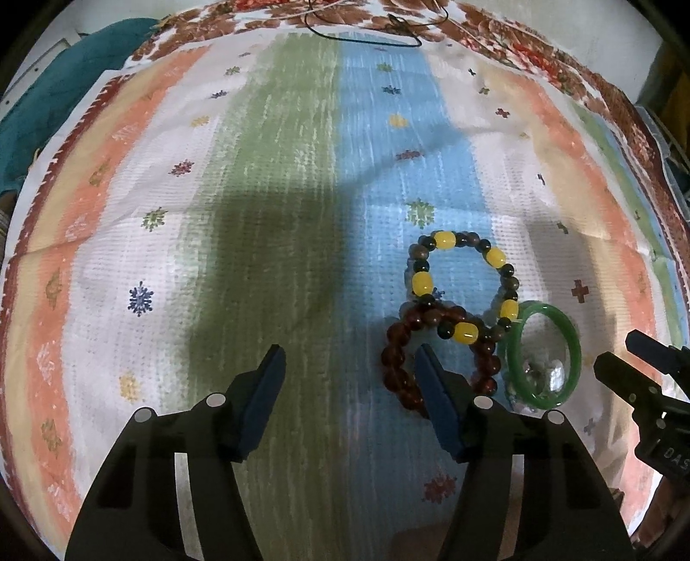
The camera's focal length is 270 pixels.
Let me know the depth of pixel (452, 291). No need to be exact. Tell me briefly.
Estimated at 15 cm.
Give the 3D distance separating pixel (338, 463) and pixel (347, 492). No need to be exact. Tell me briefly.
It comes to 2 cm.
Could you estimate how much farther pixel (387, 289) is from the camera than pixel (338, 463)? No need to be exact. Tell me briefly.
About 4 cm further away.
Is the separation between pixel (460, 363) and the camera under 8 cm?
No.
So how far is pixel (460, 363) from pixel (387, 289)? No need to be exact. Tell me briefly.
It's about 6 cm.
